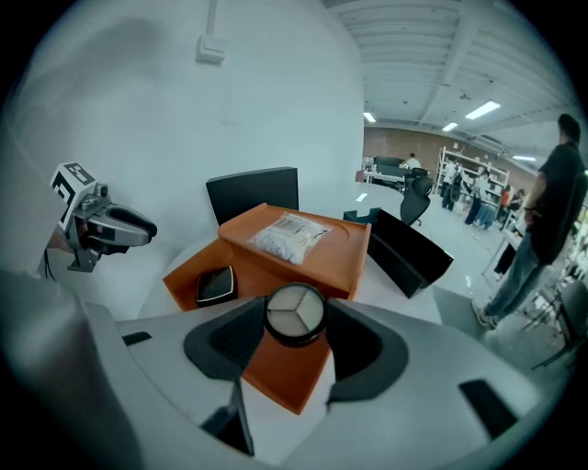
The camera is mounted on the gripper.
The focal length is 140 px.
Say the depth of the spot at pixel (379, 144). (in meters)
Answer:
3.965 m
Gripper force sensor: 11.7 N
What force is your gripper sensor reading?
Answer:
My gripper force sensor reads 11.7 N.
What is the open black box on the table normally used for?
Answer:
Storage
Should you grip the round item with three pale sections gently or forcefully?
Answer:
Gently
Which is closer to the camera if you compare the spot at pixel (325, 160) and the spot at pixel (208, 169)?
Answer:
the spot at pixel (208, 169)
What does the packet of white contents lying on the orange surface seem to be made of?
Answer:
Plastic
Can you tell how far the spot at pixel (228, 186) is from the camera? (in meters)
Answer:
0.312 m
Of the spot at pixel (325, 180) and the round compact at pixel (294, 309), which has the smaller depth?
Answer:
the round compact at pixel (294, 309)
